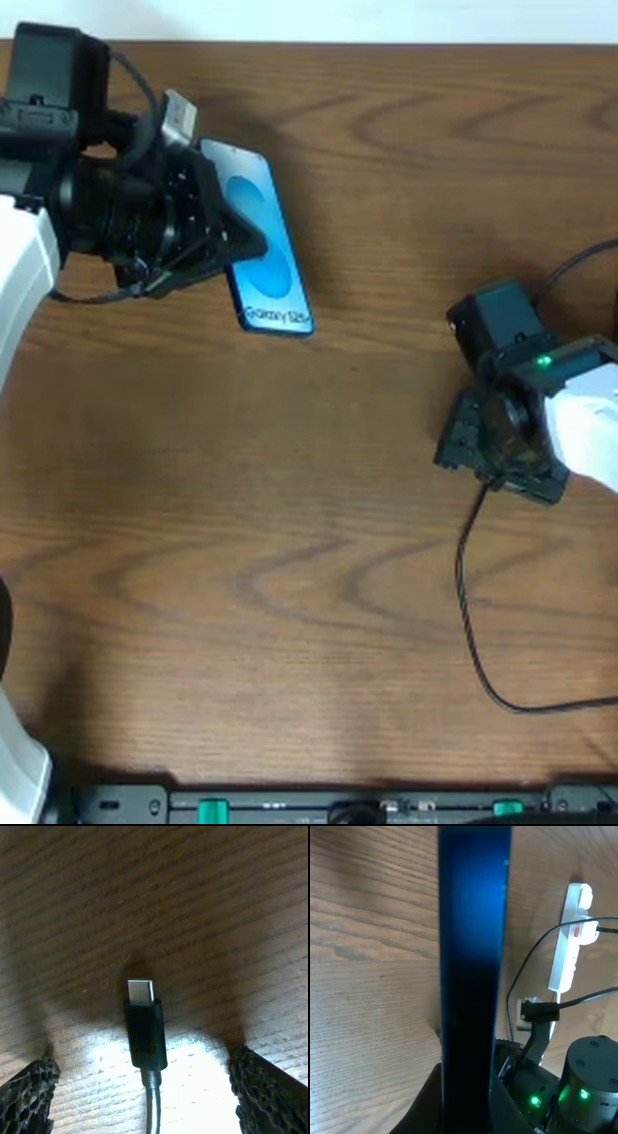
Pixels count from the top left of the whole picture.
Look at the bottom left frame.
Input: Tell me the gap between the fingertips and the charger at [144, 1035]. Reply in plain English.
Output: About 21 mm.
